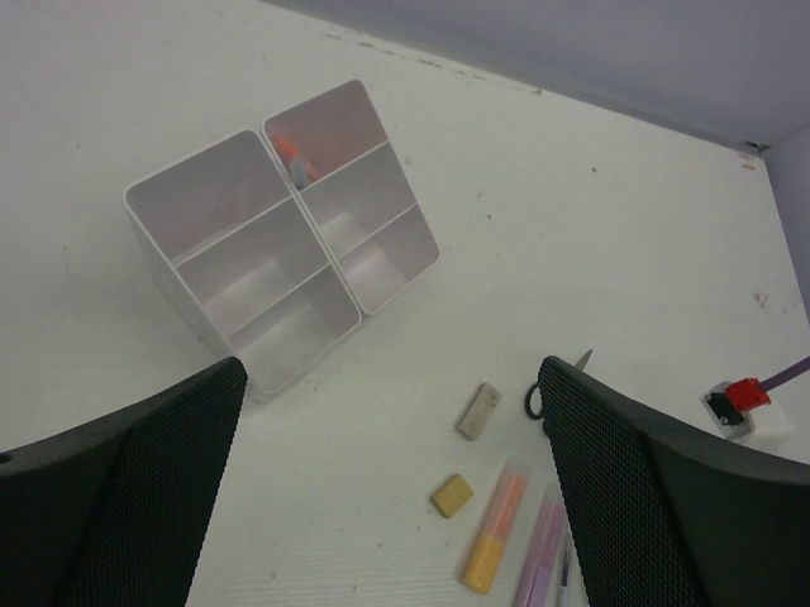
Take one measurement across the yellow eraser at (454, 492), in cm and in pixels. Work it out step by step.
True span ~ 3.4 cm
Endpoints: (437, 510), (465, 482)
Apparent span = sqrt((465 - 437)**2 + (510 - 482)**2) = 40 px
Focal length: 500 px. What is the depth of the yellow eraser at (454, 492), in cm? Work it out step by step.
Distance from the camera = focal length * true span / apparent span = 500 * 3.4 / 40 = 42.5 cm
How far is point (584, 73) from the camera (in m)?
0.666
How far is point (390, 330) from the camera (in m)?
0.465
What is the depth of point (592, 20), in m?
0.584
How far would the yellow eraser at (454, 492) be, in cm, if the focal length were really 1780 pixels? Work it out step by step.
Distance from the camera = focal length * true span / apparent span = 1780 * 3.4 / 40 = 151.3 cm
